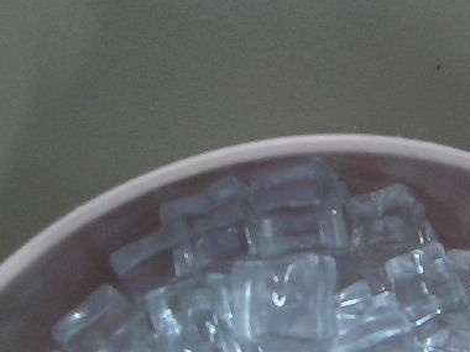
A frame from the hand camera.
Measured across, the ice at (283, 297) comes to 0.03 m.
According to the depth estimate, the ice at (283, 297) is 0.15 m from the camera.
